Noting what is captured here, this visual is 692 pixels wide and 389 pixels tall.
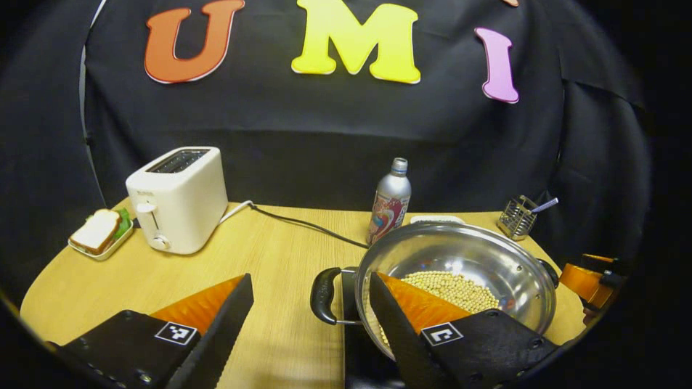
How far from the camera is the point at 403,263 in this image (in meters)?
0.291

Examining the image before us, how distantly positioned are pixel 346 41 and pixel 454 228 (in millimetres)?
567

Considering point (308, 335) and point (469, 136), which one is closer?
point (308, 335)

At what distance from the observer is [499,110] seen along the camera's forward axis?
56.7 centimetres

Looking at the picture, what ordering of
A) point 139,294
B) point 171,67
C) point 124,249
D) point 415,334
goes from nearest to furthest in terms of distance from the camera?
1. point 415,334
2. point 139,294
3. point 124,249
4. point 171,67

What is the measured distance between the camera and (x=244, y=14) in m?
0.393

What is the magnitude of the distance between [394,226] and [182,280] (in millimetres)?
372

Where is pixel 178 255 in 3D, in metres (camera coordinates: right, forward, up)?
(-0.291, 0.321, -0.129)

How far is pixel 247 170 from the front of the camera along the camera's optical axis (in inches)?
23.56

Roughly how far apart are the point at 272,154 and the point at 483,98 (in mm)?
657

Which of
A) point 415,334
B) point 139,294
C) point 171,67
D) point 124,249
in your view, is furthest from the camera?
point 171,67

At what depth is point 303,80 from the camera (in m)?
0.531

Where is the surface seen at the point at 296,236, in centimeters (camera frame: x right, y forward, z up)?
(-9.5, 44.0, -9.4)

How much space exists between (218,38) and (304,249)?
2.077 ft

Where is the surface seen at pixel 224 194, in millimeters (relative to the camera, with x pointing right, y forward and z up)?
(-269, 469, -4)

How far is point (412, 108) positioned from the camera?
1.905 ft

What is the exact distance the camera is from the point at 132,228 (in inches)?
12.90

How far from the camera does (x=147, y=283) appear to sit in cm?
24.1

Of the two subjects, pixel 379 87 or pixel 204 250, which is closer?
pixel 204 250

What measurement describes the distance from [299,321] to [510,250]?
0.323 metres

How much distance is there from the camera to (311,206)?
26.91 inches

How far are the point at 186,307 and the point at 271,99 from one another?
0.584 meters

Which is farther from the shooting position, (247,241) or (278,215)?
(278,215)
